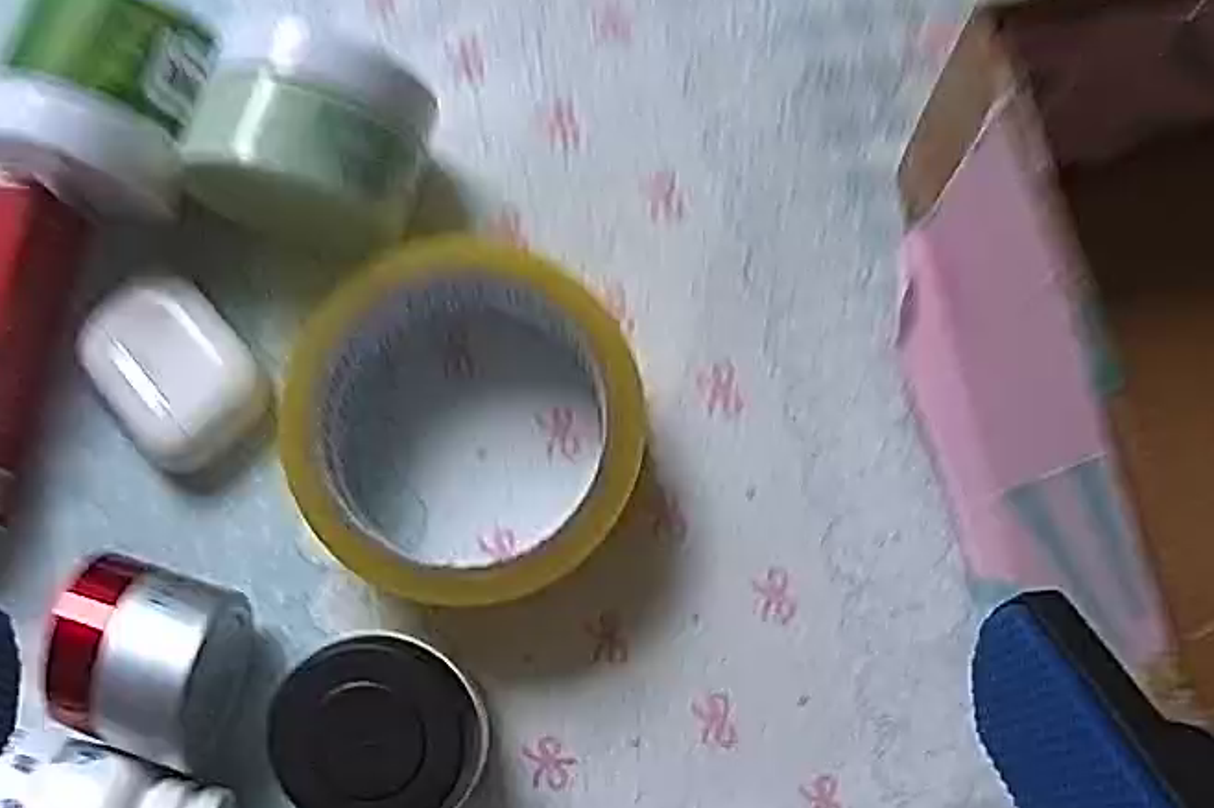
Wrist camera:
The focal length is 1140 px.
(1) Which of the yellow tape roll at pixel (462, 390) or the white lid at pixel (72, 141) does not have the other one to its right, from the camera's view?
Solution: the yellow tape roll
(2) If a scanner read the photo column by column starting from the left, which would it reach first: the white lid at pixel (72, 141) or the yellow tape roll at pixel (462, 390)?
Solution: the white lid
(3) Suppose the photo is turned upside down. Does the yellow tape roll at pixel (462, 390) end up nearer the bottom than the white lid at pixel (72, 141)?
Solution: no
